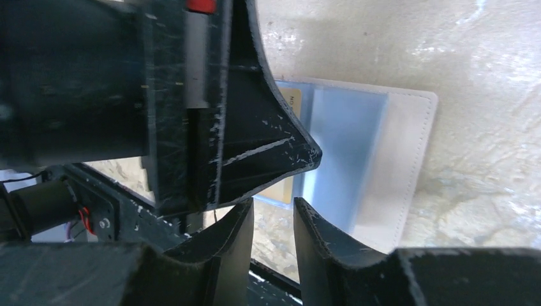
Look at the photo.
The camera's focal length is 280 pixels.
[INFO] distance camera to point 363,248: 8.0cm
[INFO] depth to point 508,243: 15.9cm
[INFO] point 292,199 distance from viewpoint: 22.3cm
[INFO] Euclidean distance point 292,199 to point 508,225: 13.7cm
[INFO] d(point 383,212, point 508,243): 7.0cm
[INFO] point 383,212 distance from lens: 19.1cm
[INFO] Euclidean point 363,248–point 291,278: 18.7cm
[INFO] depth to point 375,246: 20.0cm
